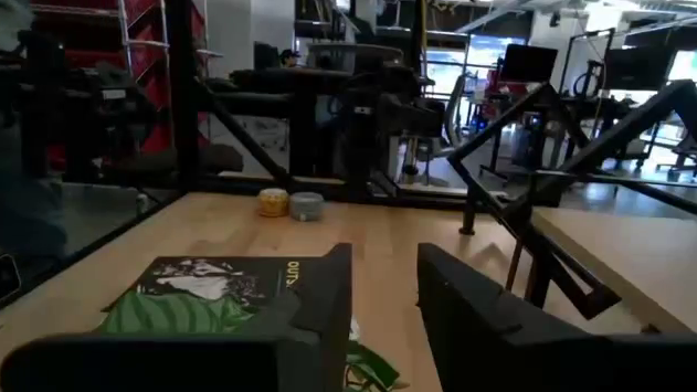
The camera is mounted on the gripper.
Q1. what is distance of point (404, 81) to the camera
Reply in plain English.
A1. Point (404, 81) sits 60.5 cm from the camera.

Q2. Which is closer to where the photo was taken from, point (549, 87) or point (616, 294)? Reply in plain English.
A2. When point (549, 87) and point (616, 294) are compared by distance to the camera, the closer is point (616, 294).

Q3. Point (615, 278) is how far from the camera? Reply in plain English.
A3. The depth at point (615, 278) is 21.7 cm.

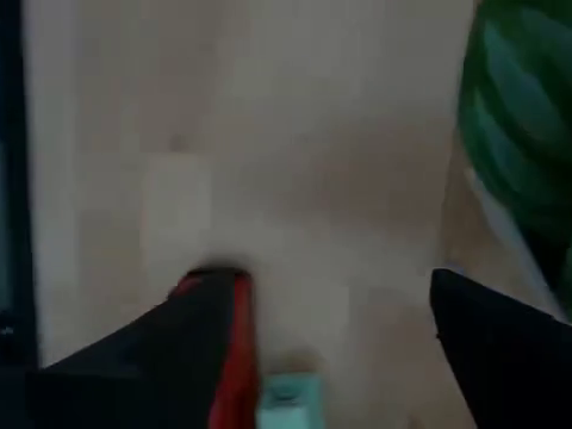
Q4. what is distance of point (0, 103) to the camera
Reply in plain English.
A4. Point (0, 103) sits 24.2 cm from the camera.

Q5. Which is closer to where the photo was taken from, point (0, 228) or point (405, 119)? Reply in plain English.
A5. When point (0, 228) and point (405, 119) are compared by distance to the camera, the closer is point (405, 119).

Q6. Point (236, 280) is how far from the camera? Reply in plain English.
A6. The depth at point (236, 280) is 22.4 cm.

